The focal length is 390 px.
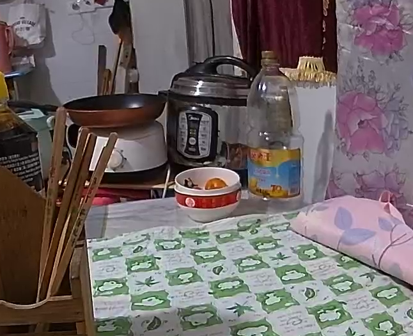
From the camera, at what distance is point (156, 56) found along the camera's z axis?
225.2 centimetres

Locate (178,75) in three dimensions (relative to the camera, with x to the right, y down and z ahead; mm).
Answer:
(-65, -241, 1012)

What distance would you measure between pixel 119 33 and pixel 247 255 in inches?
80.50

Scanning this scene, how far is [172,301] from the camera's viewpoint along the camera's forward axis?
423 mm

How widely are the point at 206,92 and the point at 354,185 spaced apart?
41.6 centimetres

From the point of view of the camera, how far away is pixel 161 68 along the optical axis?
2.279m

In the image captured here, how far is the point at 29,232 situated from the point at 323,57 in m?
0.578

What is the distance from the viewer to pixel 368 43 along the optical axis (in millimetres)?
570

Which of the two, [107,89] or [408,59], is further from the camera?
[107,89]

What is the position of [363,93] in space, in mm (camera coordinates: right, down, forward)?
(263, -129, 610)

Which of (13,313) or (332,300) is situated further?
(332,300)

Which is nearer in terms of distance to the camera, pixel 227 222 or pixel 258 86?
pixel 227 222

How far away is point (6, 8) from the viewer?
2.075 m

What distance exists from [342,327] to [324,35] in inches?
19.25

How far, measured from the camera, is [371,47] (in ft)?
1.858

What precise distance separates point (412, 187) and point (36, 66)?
228.8cm

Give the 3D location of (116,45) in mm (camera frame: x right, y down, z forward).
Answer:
(-526, -780, 2339)

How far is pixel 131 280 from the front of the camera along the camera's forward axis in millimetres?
472

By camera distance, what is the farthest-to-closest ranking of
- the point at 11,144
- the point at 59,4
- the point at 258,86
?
the point at 59,4 > the point at 258,86 > the point at 11,144

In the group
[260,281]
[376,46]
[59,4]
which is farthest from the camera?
[59,4]

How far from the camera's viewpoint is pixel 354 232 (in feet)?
1.694

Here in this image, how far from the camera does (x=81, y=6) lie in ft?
7.278

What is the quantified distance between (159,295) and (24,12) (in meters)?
2.215
